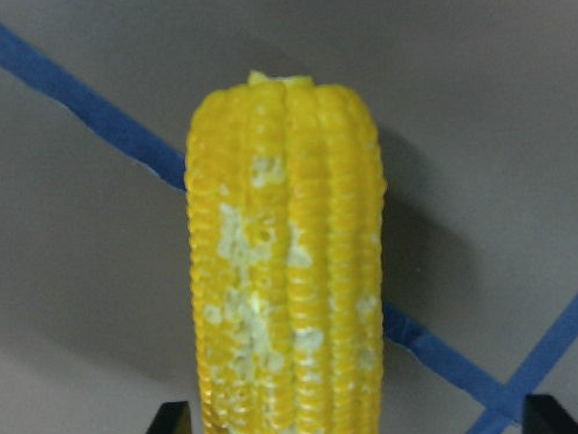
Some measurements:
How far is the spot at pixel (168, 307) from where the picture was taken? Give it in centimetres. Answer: 17.4
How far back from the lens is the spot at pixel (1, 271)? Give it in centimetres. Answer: 17.1
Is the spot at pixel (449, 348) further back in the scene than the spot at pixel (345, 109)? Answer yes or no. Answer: Yes.
